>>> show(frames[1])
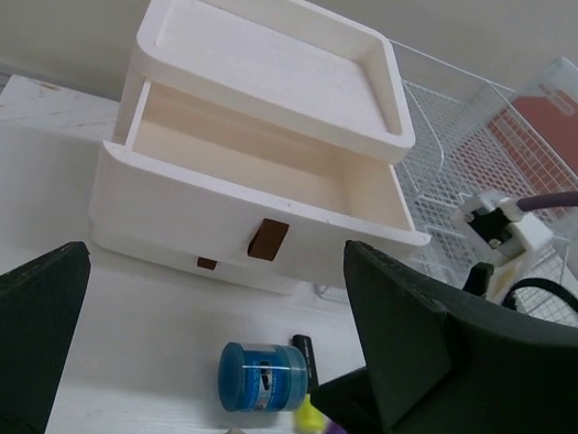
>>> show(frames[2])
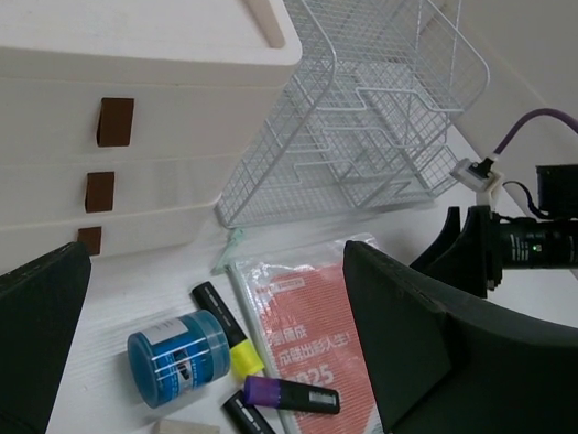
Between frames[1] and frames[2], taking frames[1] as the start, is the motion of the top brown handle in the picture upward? yes
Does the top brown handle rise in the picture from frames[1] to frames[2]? yes
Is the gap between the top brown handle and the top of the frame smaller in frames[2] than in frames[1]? yes
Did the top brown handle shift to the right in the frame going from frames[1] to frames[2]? no
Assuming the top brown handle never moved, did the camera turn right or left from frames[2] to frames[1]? left
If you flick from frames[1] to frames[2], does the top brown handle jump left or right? left
